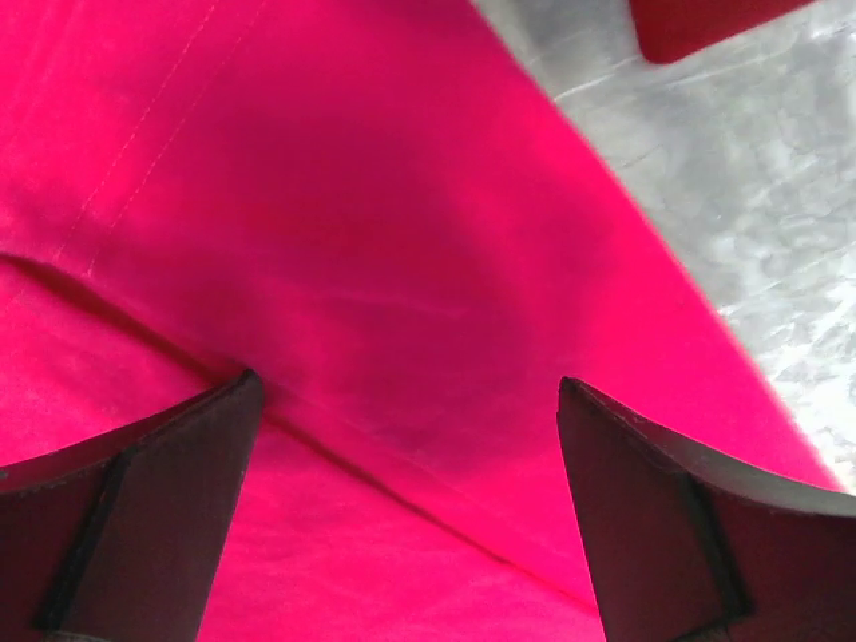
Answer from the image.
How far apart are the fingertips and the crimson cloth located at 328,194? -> ~5.7 cm
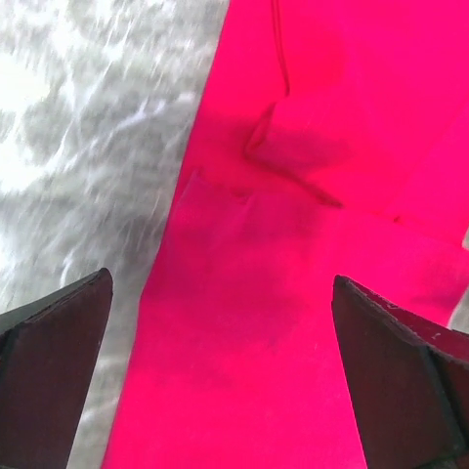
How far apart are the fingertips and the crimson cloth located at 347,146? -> ~11.7 cm
